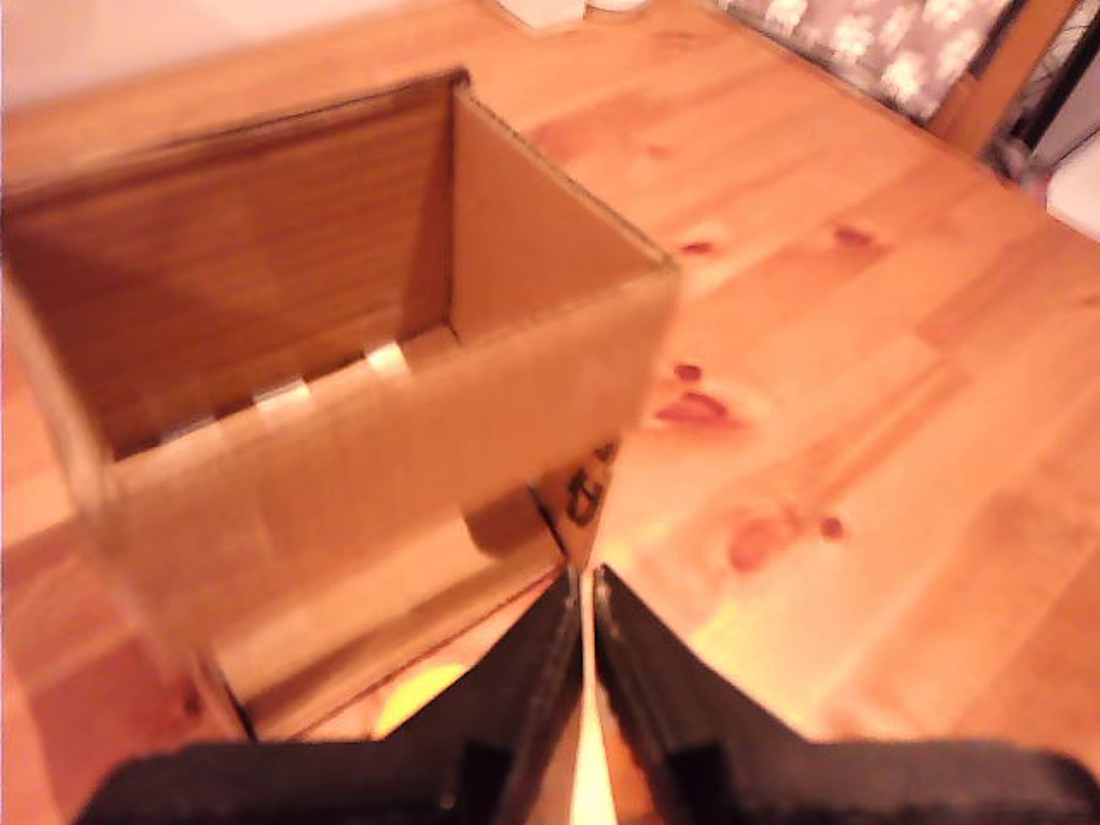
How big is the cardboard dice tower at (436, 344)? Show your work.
Real size ≈ 14.5 cm
Edge pixels: (72, 489), (663, 254)
Apparent size = √((663 - 72)² + (489 - 254)²) = 636 px
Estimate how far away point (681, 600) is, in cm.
33.6
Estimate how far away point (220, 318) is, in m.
0.26
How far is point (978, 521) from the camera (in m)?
0.38
